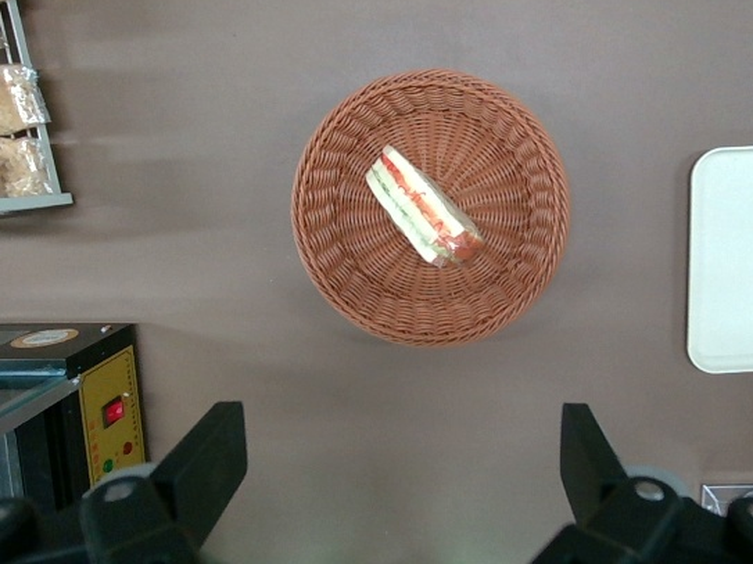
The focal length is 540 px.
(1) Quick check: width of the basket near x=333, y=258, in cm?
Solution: About 29.2 centimetres
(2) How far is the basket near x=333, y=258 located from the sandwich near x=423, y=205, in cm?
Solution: About 14.8 centimetres
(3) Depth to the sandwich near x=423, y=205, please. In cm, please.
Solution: About 51.6 centimetres
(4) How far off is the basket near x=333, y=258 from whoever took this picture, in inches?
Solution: About 23.8 inches
